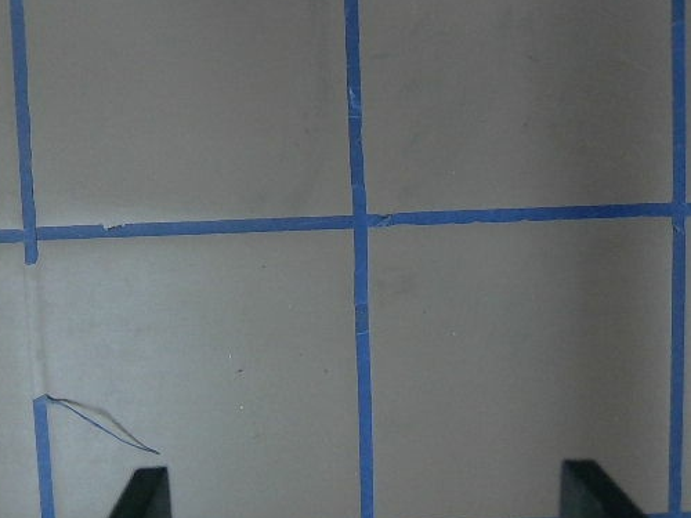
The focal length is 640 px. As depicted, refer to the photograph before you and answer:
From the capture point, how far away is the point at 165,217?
0.470 meters

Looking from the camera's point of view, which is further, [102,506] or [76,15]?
[102,506]

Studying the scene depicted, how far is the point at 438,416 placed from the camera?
49.5cm

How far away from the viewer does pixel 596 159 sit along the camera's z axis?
1.582 ft

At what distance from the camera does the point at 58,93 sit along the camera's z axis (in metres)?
0.457

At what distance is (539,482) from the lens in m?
0.504

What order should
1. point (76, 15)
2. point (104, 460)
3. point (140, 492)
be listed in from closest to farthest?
point (140, 492) → point (76, 15) → point (104, 460)

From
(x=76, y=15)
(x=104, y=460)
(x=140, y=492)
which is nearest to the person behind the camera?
(x=140, y=492)

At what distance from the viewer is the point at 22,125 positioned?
0.458 meters

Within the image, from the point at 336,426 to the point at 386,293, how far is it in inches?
4.27

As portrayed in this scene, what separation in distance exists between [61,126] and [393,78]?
0.245 metres

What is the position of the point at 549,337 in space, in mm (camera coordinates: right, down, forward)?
(153, 59, 493)

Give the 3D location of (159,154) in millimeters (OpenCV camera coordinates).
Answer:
(-137, -77, 465)

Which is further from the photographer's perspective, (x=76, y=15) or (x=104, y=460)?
(x=104, y=460)

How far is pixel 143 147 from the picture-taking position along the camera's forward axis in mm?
464

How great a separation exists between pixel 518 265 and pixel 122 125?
311 millimetres

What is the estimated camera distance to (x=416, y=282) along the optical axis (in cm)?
48.4

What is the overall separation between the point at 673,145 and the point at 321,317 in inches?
11.39

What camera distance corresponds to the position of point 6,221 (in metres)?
0.464

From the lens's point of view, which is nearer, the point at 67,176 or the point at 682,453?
the point at 67,176

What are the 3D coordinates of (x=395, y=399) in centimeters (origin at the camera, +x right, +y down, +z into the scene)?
(3.8, 10.7, 49.2)

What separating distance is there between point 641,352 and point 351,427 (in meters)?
0.226

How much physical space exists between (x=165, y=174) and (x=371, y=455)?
26.2 cm
